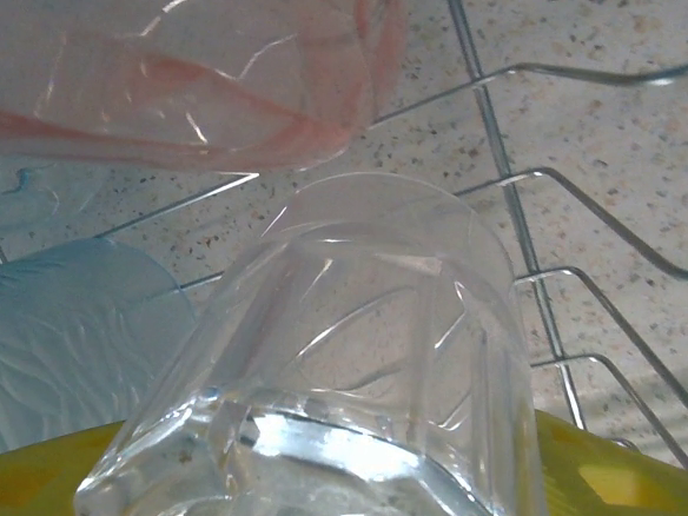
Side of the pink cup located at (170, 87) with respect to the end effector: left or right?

left

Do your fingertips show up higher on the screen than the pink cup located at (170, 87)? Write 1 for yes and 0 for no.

0

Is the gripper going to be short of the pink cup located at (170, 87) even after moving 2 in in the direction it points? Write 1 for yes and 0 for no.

1

